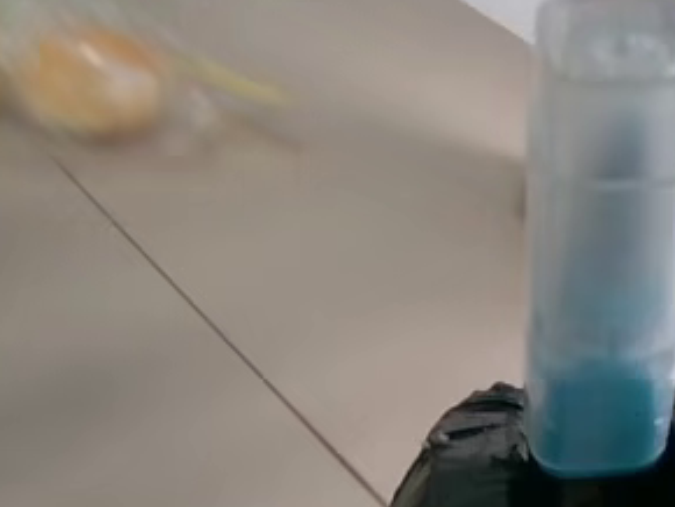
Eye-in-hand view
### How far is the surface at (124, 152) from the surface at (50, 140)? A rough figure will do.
Roughly 4 centimetres in a straight line.

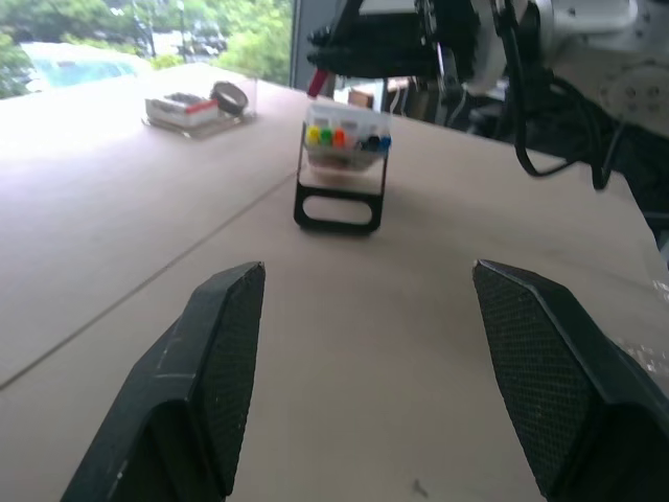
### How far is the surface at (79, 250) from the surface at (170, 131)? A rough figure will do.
Roughly 26 centimetres in a straight line.

